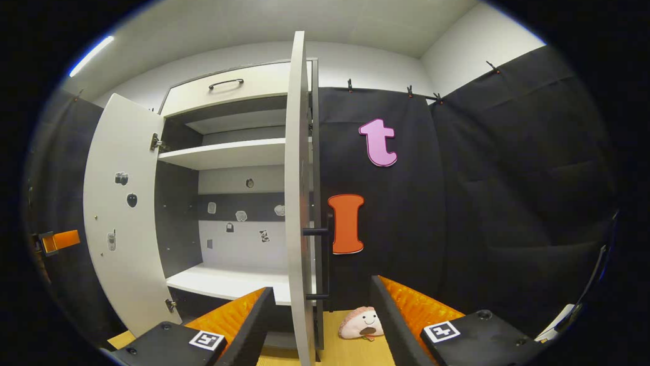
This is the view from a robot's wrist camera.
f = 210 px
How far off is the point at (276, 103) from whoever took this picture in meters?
0.47m.

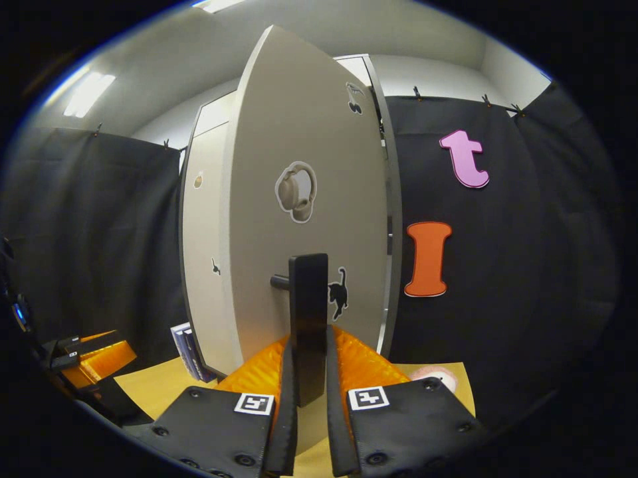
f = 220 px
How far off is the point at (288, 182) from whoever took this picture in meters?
0.15m.

